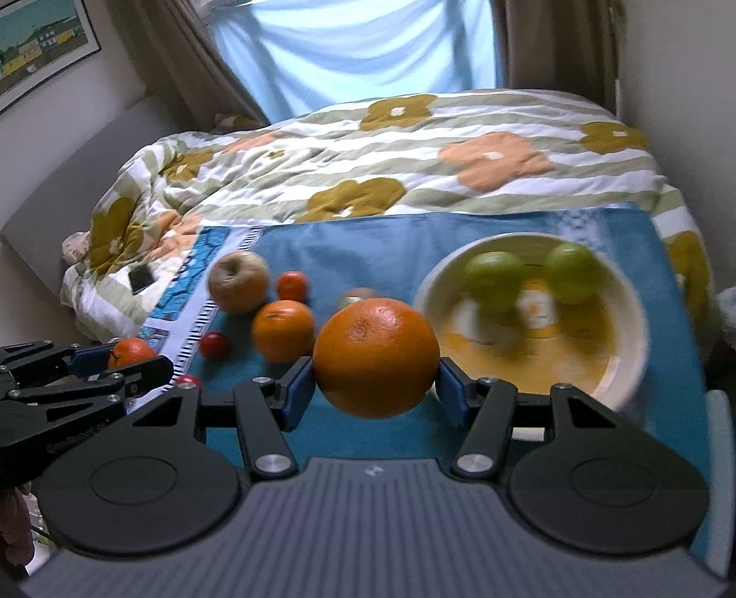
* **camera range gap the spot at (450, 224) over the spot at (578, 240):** 6 centimetres
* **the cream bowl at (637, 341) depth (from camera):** 21 centimetres
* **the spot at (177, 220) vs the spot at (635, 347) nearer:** the spot at (635, 347)
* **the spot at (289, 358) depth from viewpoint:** 30 centimetres
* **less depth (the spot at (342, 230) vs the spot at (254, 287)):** the spot at (254, 287)
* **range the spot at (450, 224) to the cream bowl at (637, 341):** 25 centimetres
